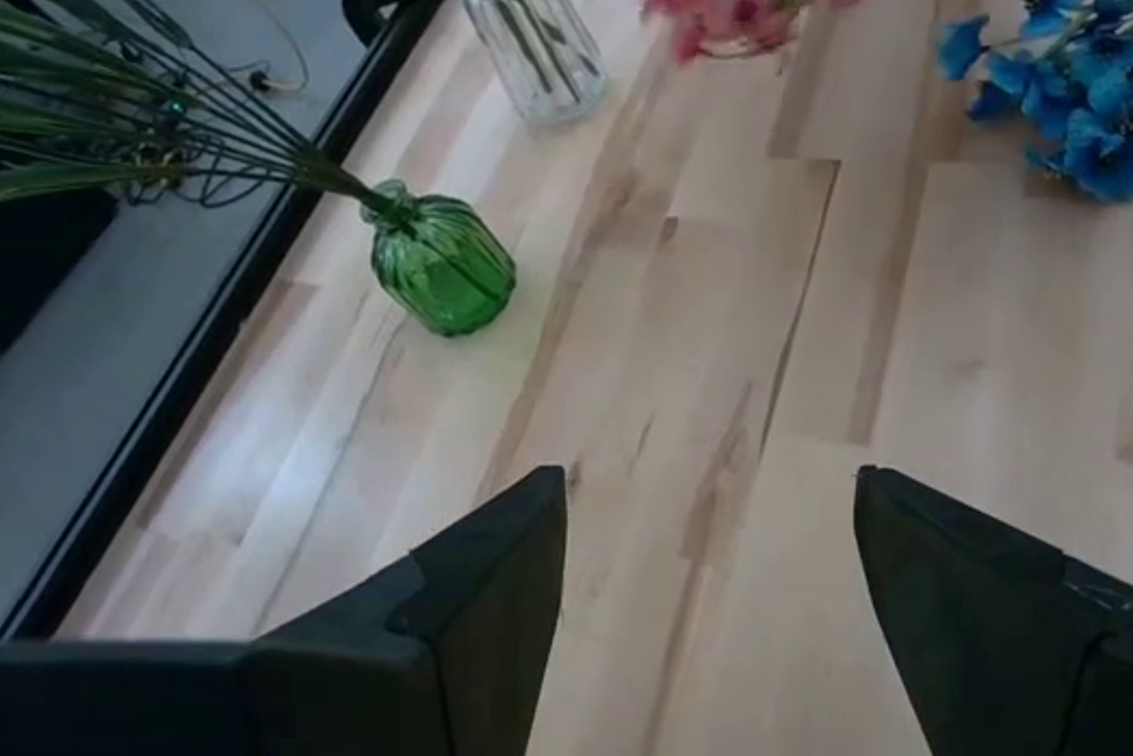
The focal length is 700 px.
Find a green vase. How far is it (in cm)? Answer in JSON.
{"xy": [443, 267], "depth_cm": 36.1}
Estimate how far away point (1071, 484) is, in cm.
26.1
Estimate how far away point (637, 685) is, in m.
0.278
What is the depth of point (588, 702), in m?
0.281
